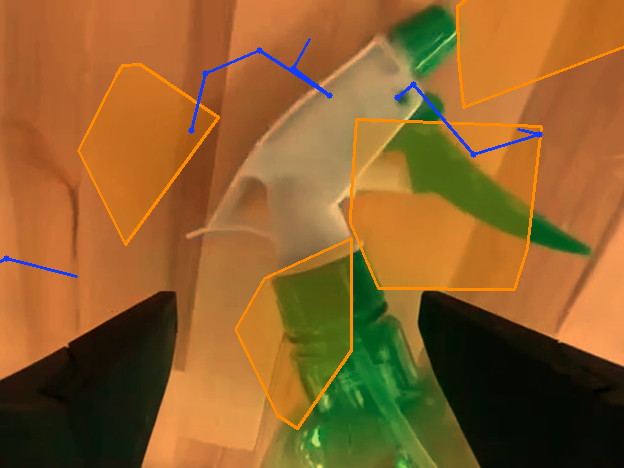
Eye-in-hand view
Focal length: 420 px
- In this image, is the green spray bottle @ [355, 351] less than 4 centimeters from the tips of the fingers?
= yes
